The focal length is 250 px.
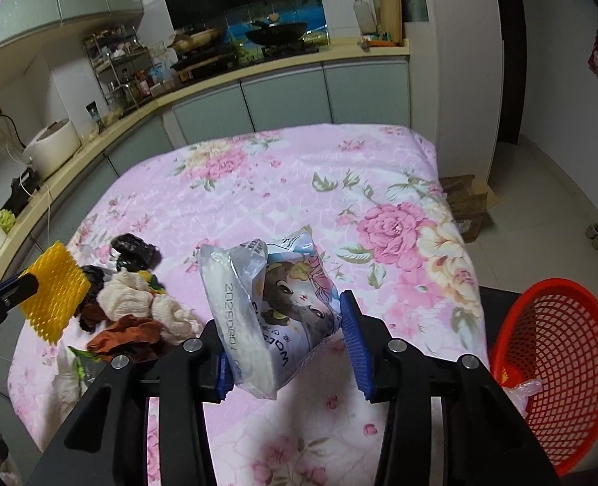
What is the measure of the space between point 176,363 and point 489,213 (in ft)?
4.767

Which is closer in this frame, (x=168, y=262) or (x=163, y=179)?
(x=168, y=262)

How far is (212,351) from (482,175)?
4.042 ft

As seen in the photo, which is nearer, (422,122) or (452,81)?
(452,81)

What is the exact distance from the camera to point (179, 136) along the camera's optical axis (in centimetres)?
108.9

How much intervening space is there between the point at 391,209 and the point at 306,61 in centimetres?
93.8

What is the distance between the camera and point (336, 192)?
11.29 inches

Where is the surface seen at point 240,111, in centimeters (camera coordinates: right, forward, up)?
(-26.3, 101.2, 59.4)

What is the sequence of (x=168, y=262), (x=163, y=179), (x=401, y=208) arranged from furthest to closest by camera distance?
1. (x=163, y=179)
2. (x=168, y=262)
3. (x=401, y=208)

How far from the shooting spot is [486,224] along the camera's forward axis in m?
1.010

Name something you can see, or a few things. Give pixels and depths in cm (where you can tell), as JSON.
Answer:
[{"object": "printed plastic snack bag", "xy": [273, 308], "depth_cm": 9.8}, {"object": "red mesh basket", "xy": [560, 361]}, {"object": "cover", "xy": [338, 181], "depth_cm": 30.0}, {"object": "cardboard box", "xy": [466, 205], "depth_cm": 84.3}]

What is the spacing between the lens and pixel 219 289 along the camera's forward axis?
0.266ft

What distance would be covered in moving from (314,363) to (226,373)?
10.8cm

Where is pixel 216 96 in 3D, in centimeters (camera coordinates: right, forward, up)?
(-37.0, 95.2, 65.6)

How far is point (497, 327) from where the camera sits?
0.185 metres

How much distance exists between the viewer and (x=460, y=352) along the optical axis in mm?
134

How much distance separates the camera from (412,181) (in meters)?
0.273

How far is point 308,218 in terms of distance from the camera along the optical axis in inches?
10.52
